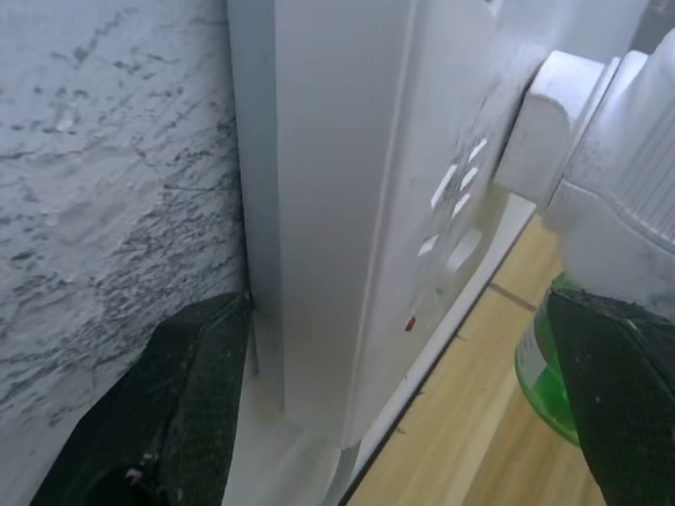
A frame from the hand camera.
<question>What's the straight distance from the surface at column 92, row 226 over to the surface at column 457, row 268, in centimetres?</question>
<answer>8.4 cm</answer>
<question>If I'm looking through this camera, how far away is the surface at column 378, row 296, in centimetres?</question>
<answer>Approximately 8.8 cm.</answer>
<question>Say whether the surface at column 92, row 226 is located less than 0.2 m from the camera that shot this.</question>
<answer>Yes.</answer>
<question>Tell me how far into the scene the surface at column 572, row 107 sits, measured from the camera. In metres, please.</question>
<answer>Roughly 0.098 m.</answer>
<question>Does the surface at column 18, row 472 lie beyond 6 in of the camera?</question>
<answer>No.</answer>
